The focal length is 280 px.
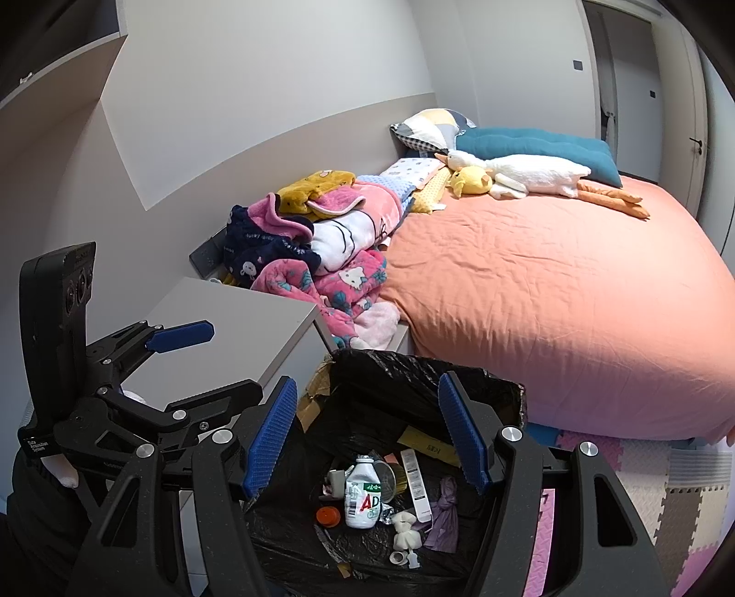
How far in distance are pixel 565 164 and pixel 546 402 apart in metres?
1.106

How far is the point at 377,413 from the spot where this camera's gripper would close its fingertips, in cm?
43.1

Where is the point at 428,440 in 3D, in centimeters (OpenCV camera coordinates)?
(11.2, 24.5, 47.8)

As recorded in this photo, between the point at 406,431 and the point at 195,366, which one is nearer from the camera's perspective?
the point at 195,366

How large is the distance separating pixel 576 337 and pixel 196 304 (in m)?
0.902

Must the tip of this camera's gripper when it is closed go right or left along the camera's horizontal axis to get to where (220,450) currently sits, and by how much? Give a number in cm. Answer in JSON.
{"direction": "left", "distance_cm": 4.5}

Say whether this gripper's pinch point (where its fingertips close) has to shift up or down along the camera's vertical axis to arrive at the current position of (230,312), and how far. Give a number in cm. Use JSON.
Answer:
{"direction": "up", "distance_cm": 3.0}

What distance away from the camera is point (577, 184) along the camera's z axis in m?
0.997

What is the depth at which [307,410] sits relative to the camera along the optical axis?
1.395 ft

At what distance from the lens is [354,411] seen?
52.8 cm

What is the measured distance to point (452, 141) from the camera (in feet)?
4.771

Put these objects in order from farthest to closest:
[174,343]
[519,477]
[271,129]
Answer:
[271,129] > [174,343] > [519,477]

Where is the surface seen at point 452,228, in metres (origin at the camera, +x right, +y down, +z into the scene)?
(0.321, -0.308, 1.016)

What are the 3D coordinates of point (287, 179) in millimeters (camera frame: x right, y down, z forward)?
(-290, -466, 913)

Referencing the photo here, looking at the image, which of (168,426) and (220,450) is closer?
(220,450)

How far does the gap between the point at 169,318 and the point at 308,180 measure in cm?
64.2

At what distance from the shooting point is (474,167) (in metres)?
1.181

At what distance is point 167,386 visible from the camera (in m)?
0.365

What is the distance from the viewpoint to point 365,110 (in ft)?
3.983

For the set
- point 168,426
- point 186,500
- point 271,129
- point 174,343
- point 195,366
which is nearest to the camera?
point 168,426

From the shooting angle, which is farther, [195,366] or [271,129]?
[271,129]

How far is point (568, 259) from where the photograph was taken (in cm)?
74.9

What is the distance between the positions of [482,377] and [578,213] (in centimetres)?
105.3

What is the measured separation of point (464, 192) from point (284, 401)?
1.326m

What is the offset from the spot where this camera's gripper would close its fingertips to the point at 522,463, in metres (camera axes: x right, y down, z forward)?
(0.044, 0.008, -0.065)

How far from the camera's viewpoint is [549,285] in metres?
0.702

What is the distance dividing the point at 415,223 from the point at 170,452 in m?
1.121
